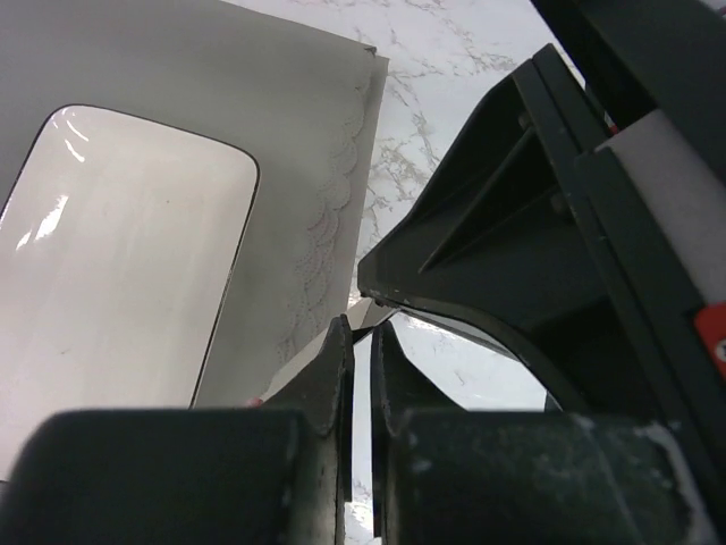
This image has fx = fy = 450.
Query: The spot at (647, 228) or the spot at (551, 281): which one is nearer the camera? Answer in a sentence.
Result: The spot at (647, 228) is in front.
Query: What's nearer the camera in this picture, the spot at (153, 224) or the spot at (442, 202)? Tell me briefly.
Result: the spot at (442, 202)
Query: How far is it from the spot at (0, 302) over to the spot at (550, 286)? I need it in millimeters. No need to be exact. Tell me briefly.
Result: Roughly 346 millimetres.
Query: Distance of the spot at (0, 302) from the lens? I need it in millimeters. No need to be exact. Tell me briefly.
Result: Maybe 291 millimetres.
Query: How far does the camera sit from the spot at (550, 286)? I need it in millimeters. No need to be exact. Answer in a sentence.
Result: It's roughly 87 millimetres from the lens.
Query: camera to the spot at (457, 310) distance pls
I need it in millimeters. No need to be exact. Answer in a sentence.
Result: It's about 101 millimetres away.
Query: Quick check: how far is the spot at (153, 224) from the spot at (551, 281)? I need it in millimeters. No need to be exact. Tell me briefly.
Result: Around 313 millimetres.
